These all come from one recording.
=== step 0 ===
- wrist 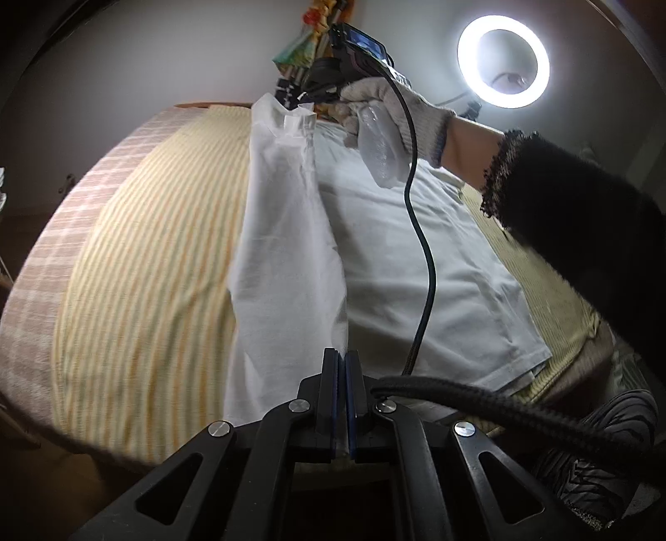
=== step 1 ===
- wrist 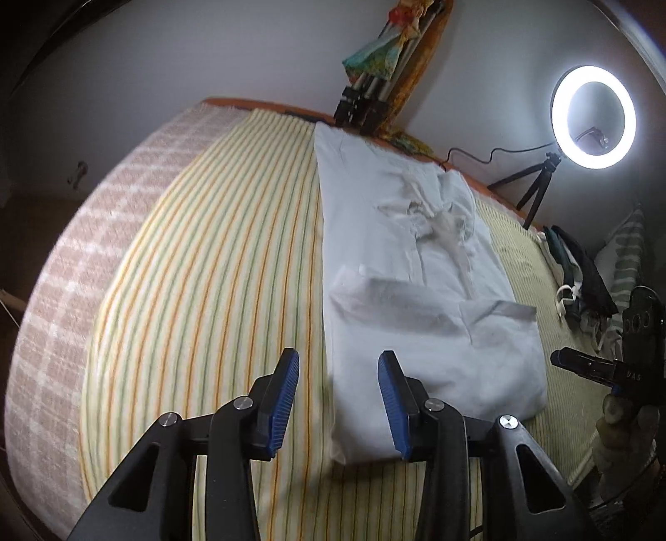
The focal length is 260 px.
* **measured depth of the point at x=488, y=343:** 20.0 centimetres
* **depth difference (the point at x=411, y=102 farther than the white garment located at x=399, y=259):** 14.6 centimetres
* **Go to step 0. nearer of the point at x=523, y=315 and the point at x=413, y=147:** the point at x=413, y=147
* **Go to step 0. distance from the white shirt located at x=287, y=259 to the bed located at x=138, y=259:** 13.1 centimetres
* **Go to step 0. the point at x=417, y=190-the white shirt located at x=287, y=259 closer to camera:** the white shirt located at x=287, y=259
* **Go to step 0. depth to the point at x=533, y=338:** 24.6 centimetres
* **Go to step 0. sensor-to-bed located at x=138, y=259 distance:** 16.6 centimetres
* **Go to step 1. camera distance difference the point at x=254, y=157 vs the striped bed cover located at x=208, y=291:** 9.5 centimetres
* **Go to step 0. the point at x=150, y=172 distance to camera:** 23.1 centimetres
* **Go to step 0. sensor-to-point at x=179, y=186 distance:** 22.7 centimetres
